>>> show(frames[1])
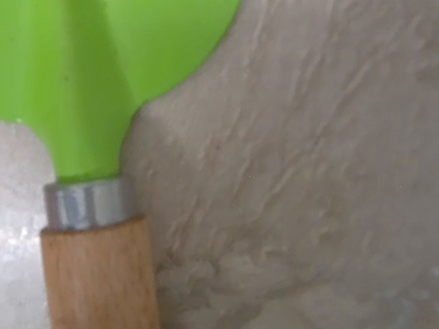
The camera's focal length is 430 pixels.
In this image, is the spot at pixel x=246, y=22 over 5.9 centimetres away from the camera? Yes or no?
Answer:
yes
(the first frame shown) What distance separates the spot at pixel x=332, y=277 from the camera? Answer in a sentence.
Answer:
The z-distance from the camera to the spot at pixel x=332, y=277 is 10.4 centimetres.
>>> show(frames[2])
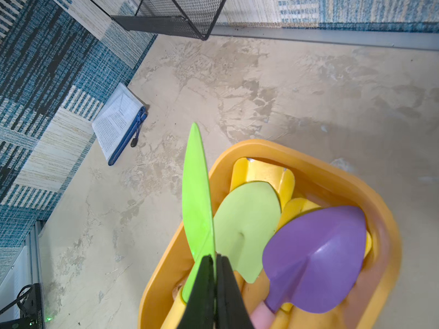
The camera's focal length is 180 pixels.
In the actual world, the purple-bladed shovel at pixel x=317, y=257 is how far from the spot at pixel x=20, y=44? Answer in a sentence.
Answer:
Measured point to point, the purple-bladed shovel at pixel x=317, y=257 and the spot at pixel x=20, y=44 are 71.7 centimetres apart.
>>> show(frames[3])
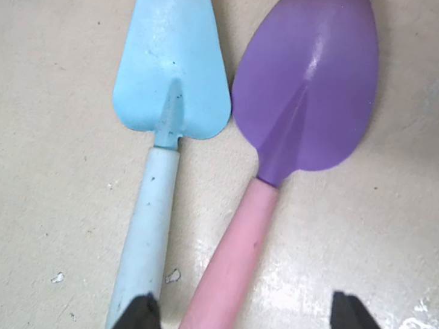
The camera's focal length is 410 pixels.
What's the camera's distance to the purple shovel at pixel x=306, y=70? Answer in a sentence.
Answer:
The range from the camera to the purple shovel at pixel x=306, y=70 is 21.0 centimetres.
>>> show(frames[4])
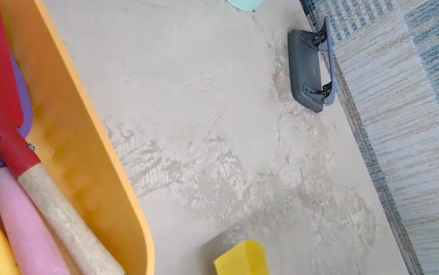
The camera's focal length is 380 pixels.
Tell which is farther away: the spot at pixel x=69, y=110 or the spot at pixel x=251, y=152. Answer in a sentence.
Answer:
Seen from the camera, of the spot at pixel x=69, y=110 and the spot at pixel x=251, y=152 the further one is the spot at pixel x=251, y=152.
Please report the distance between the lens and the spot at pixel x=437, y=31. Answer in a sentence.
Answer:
The estimated depth of the spot at pixel x=437, y=31 from the camera is 56.0 centimetres.
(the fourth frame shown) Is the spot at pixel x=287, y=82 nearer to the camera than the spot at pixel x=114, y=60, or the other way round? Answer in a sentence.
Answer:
Of the spot at pixel x=114, y=60 and the spot at pixel x=287, y=82, the lower depth value goes to the spot at pixel x=114, y=60.
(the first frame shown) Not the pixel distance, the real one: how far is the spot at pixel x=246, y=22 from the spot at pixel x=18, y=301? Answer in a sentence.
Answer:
The real-world distance between the spot at pixel x=246, y=22 and the spot at pixel x=18, y=301 is approximately 8.1 centimetres.
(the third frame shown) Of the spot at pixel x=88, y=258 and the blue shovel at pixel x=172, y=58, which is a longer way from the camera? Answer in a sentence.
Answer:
Between the spot at pixel x=88, y=258 and the blue shovel at pixel x=172, y=58, the greater distance from the camera belongs to the spot at pixel x=88, y=258.
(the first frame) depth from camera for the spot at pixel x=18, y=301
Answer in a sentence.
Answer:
Along the camera's viewing axis, the spot at pixel x=18, y=301 is 10.1 centimetres out.
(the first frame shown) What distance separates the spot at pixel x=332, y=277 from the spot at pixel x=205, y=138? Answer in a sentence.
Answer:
Between the spot at pixel x=332, y=277 and the spot at pixel x=205, y=138, the distance is 4.0 centimetres.
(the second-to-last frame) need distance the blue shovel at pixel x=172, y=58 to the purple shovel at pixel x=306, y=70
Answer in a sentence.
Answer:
Going straight from the blue shovel at pixel x=172, y=58 to the purple shovel at pixel x=306, y=70 covers 7.9 centimetres.
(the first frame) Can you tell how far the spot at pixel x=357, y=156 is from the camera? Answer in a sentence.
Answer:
The range from the camera to the spot at pixel x=357, y=156 is 9.7 centimetres.
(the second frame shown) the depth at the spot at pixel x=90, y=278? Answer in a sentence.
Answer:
The z-distance from the camera to the spot at pixel x=90, y=278 is 37.5 centimetres.
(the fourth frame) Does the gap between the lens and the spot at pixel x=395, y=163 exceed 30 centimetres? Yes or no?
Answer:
yes
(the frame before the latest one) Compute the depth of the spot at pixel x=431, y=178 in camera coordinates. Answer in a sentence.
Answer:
The camera sees the spot at pixel x=431, y=178 at a depth of 20.1 centimetres.
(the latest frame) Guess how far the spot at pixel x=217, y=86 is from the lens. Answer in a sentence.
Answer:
The spot at pixel x=217, y=86 has a depth from the camera of 42.0 centimetres.
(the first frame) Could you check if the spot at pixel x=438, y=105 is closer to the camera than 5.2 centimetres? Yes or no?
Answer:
no
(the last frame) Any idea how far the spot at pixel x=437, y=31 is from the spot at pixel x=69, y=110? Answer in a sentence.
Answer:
A straight line from the spot at pixel x=437, y=31 to the spot at pixel x=69, y=110 would be 51.8 centimetres long.
